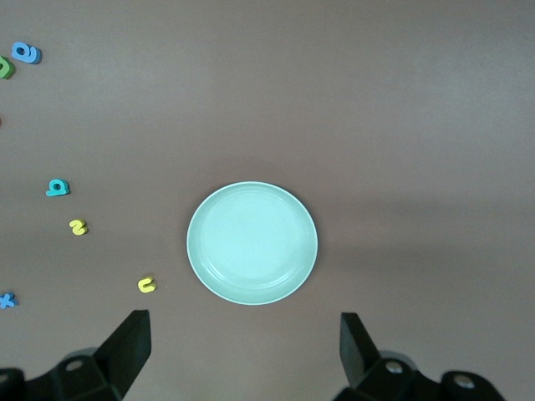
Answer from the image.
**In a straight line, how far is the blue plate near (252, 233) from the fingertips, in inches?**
13.5 inches

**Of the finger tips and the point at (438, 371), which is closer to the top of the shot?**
the finger tips

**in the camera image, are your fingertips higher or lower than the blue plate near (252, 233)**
lower

